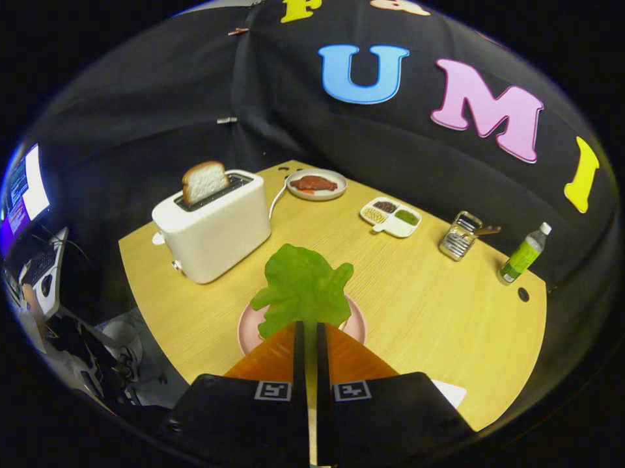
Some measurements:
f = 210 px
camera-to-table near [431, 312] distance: 327 millimeters.
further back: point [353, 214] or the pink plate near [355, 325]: Point [353, 214].
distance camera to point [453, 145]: 471 millimeters.
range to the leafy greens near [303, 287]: 174 millimeters.
